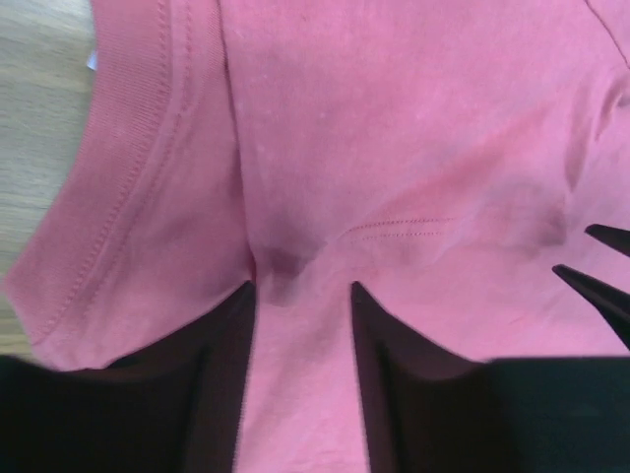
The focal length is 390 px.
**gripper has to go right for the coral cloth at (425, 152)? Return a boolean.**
True

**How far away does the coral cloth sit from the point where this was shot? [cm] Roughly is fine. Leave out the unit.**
18

